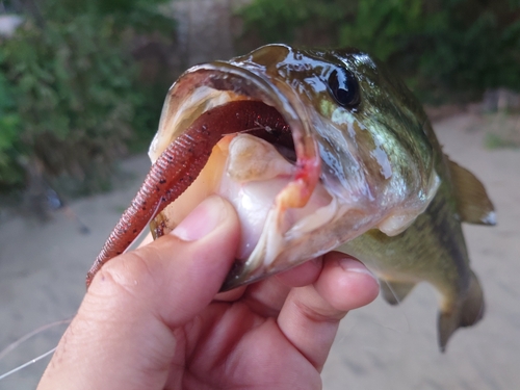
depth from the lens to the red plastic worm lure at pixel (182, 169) 19.0 centimeters
